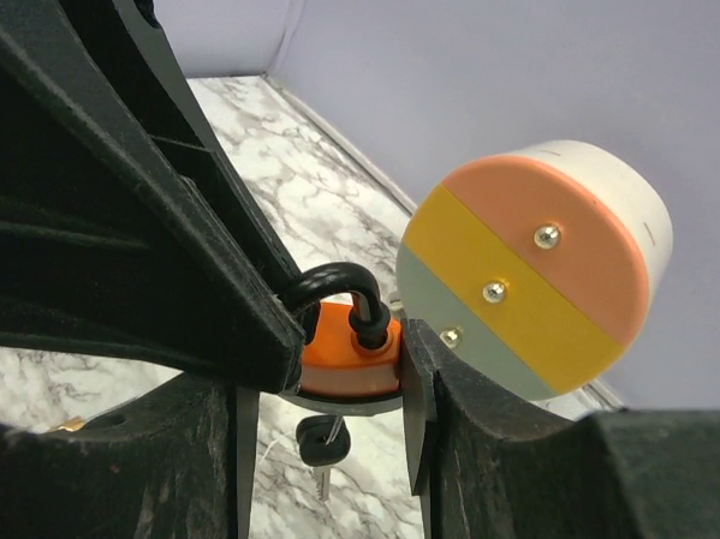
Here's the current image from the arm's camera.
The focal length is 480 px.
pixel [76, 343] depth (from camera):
95 mm
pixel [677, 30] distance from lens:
485 mm
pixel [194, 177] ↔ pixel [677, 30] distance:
574 mm
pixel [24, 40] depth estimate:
70 mm
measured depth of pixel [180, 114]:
102 mm
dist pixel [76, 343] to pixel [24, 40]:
56 mm
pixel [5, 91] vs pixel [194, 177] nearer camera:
pixel [5, 91]
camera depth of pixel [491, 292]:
443 mm
